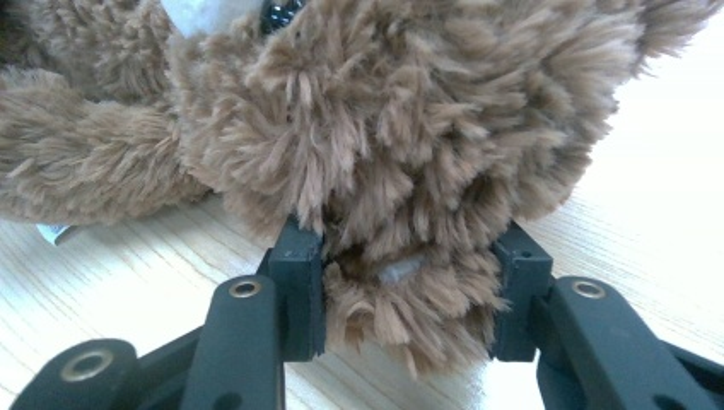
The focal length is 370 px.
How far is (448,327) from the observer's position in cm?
7.8

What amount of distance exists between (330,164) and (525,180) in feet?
0.13

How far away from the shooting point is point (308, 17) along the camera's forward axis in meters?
0.07

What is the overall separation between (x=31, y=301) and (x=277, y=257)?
0.437ft

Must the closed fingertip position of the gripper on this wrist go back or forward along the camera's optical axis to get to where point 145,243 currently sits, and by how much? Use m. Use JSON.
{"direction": "forward", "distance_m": 0.042}

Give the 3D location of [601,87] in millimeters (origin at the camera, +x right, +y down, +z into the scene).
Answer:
(44, -22, 68)

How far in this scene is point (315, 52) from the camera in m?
0.07

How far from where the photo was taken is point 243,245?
0.14 m

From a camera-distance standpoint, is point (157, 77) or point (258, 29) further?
point (157, 77)

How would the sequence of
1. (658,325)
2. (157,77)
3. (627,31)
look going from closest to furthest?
(627,31) < (658,325) < (157,77)

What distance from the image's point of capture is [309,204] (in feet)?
0.25

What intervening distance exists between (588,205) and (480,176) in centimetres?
9.4

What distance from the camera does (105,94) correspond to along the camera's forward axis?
174 mm

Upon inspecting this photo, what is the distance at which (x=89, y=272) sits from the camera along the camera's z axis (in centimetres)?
14.7

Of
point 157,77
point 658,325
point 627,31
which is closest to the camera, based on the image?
point 627,31

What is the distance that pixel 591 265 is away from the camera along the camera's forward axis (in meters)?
0.13

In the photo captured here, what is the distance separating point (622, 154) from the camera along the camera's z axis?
6.20 inches

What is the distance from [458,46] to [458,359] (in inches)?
2.45

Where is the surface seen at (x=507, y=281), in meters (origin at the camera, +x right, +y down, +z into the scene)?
(0.029, 0.015, 0.072)

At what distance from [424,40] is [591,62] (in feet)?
0.10

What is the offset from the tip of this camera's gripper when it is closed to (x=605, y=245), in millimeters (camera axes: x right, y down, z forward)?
(77, 5, 18)

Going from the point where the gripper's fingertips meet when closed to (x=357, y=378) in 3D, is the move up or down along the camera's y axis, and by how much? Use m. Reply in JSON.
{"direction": "down", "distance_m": 0.043}

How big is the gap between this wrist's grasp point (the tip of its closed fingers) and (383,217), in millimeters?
39

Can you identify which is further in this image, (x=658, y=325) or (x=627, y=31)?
(x=658, y=325)

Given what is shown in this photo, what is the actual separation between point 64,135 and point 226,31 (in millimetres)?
105

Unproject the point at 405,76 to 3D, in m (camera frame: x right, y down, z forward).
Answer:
(0.008, -0.023, 0.065)

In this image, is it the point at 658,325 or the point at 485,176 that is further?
the point at 658,325
